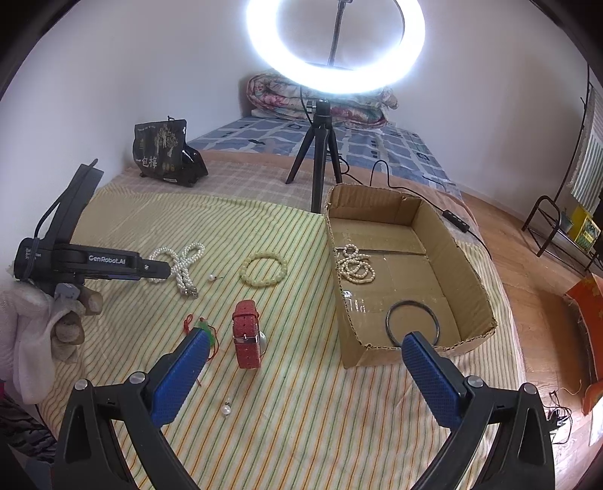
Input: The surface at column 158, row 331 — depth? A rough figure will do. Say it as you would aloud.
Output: Nine inches
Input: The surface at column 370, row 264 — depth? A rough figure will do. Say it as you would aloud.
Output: Twelve inches
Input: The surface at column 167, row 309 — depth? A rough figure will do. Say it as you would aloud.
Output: Nine inches
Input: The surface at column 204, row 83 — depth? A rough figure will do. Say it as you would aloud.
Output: Twenty-seven inches
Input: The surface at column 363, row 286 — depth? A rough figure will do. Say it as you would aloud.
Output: Eleven inches
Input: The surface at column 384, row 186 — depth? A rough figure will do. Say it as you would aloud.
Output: Twenty inches
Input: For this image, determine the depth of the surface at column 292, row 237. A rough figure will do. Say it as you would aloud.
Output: Thirteen inches
